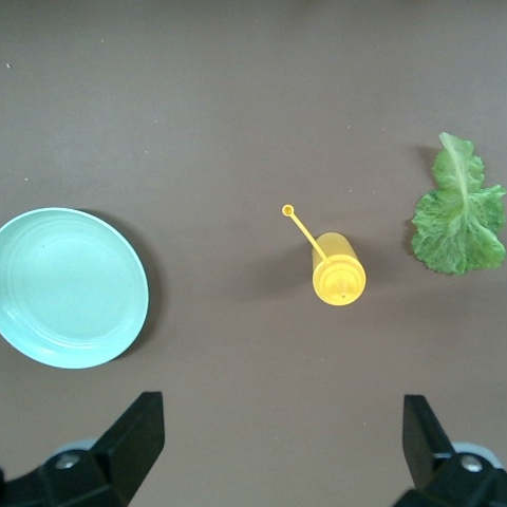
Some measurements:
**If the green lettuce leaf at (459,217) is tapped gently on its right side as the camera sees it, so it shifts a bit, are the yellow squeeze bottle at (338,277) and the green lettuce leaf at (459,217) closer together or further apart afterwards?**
closer together

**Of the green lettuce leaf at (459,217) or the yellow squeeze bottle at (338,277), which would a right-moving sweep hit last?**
the green lettuce leaf

